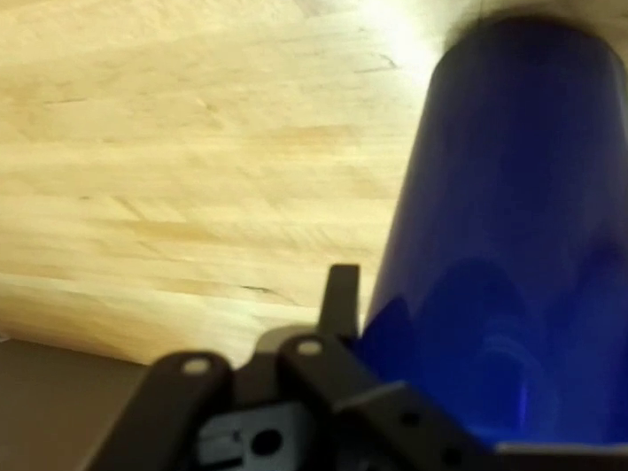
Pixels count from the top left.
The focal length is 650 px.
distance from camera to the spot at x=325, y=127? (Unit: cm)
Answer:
The depth is 27.4 centimetres.
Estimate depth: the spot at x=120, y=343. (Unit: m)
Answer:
About 0.805 metres.
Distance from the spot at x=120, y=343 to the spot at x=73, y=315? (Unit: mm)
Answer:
66 millimetres or so.
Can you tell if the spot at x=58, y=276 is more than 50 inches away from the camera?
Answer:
No
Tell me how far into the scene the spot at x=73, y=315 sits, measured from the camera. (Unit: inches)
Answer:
30.2 inches or so.
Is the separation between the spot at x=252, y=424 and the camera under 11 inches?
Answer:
Yes
